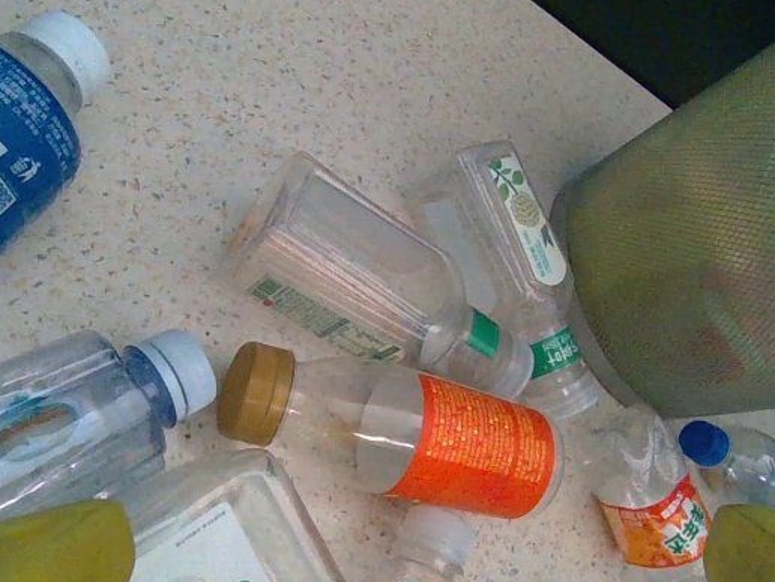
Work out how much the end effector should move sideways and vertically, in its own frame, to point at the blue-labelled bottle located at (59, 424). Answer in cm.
10.8 left, then 3.5 down
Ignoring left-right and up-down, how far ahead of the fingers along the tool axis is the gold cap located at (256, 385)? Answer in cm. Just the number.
11.8
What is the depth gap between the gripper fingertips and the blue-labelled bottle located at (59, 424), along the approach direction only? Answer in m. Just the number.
0.071
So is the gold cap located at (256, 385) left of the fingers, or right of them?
left
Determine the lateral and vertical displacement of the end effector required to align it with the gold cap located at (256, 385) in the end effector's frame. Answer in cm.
6.1 left, then 5.1 down
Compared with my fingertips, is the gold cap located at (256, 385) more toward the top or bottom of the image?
top
